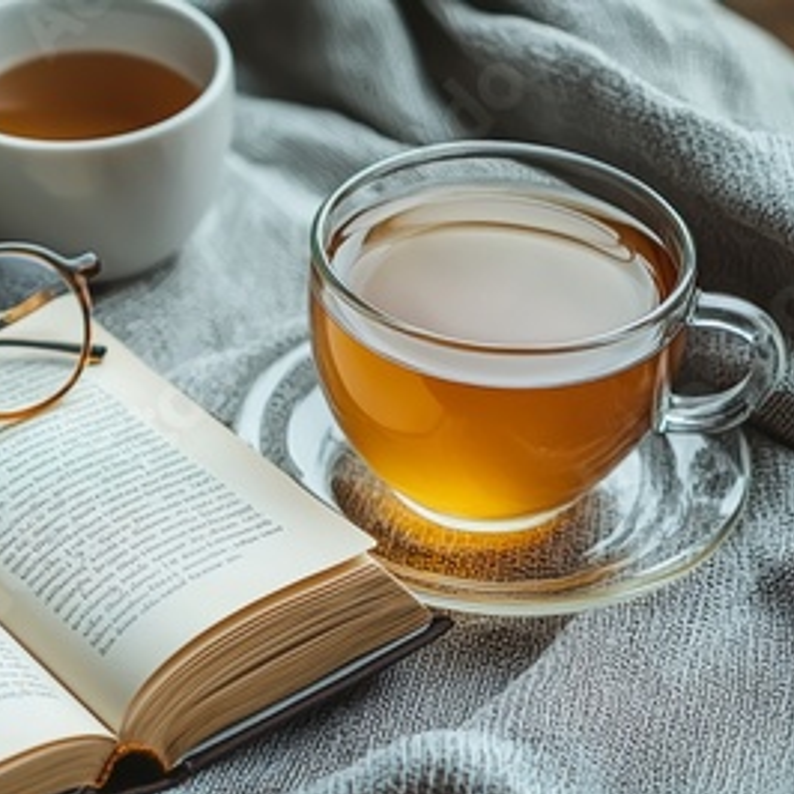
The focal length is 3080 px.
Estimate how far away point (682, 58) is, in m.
0.94
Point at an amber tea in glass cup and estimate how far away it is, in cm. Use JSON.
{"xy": [514, 329], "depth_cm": 77.7}
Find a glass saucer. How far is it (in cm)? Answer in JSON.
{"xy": [511, 562], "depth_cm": 78.9}
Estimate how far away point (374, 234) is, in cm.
80.9
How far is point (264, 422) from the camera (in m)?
0.84
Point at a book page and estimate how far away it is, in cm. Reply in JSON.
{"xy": [102, 520], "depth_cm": 76.8}
